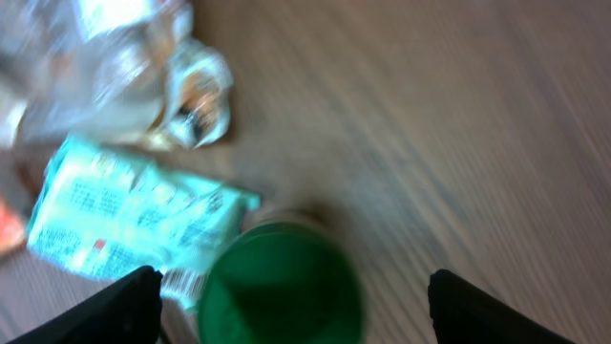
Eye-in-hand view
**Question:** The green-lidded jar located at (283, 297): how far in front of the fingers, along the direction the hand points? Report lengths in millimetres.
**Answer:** about 13mm

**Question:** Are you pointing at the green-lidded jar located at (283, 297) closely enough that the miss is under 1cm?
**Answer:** nope

